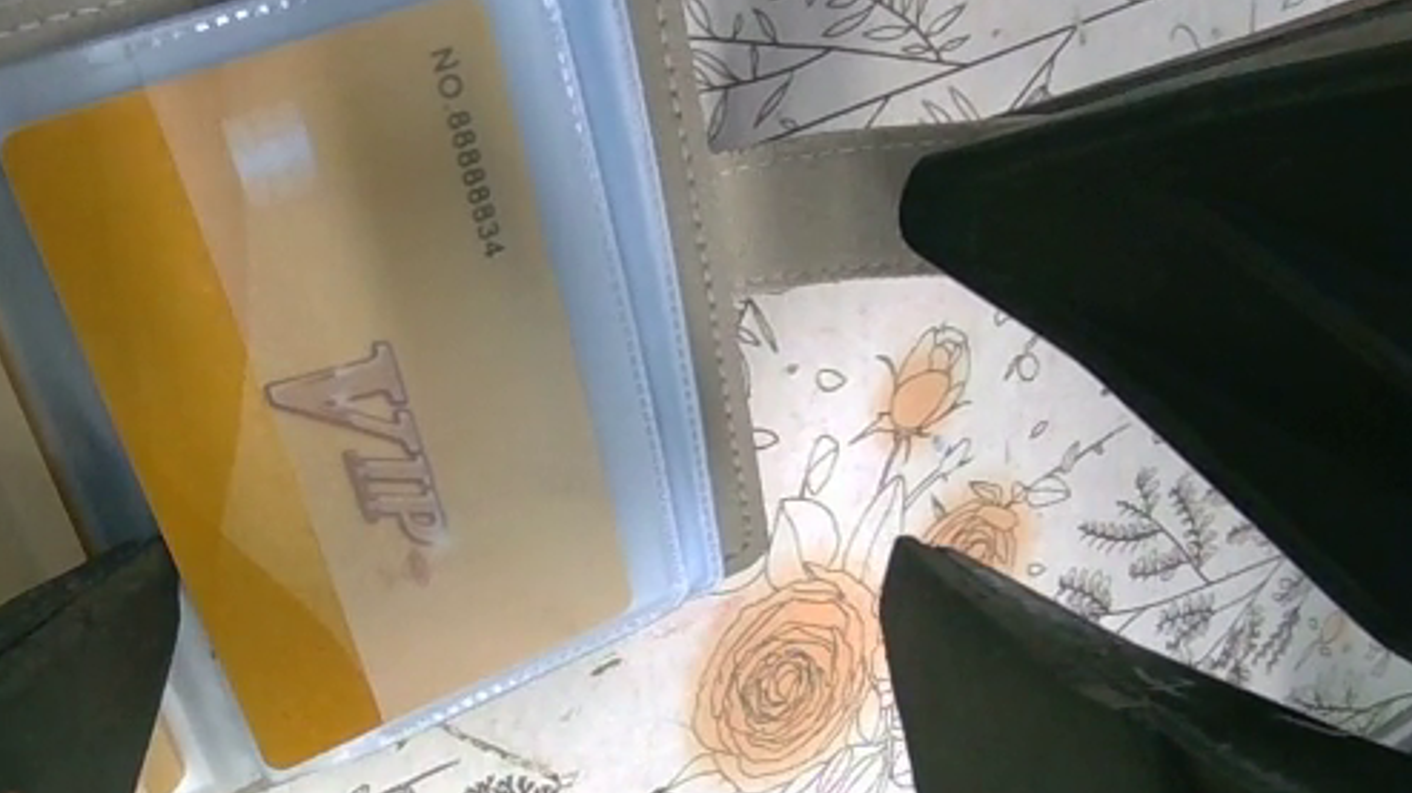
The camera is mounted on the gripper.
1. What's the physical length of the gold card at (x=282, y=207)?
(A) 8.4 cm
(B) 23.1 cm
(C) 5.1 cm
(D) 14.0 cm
A
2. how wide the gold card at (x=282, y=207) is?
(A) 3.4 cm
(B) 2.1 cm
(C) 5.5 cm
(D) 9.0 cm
C
